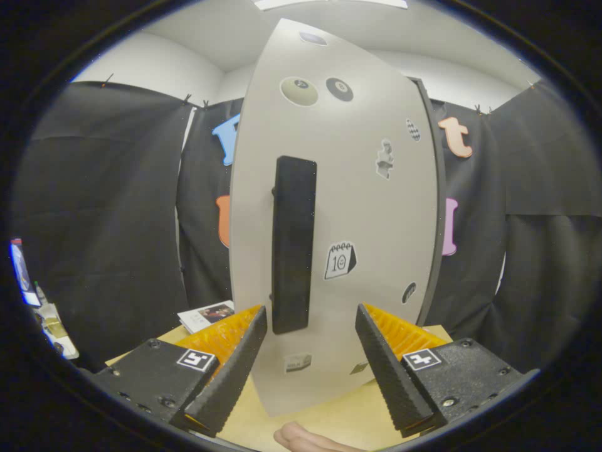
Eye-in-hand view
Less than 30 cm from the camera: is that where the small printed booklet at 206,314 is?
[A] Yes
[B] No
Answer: B
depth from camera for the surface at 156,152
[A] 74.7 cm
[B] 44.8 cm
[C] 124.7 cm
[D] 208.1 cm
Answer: A
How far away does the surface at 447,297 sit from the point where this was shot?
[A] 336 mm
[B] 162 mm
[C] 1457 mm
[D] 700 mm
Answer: D
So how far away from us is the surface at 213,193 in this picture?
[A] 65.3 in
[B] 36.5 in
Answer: B
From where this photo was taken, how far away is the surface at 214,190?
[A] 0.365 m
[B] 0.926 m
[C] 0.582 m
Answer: B
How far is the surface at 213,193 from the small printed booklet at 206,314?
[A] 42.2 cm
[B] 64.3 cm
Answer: B
